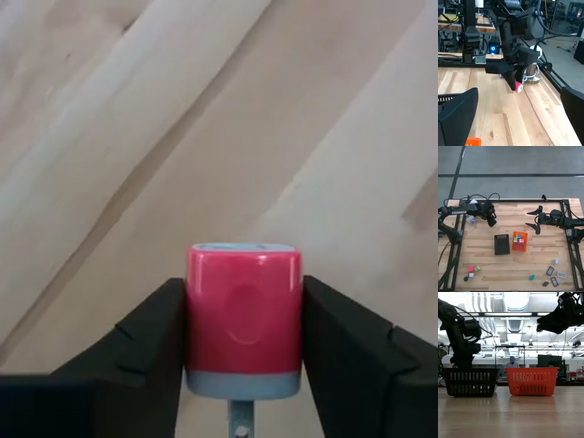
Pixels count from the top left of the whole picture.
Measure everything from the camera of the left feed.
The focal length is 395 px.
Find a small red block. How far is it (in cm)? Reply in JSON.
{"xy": [244, 319], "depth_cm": 8.7}
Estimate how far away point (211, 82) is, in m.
0.156
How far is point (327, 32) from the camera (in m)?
0.158
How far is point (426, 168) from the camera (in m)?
0.158
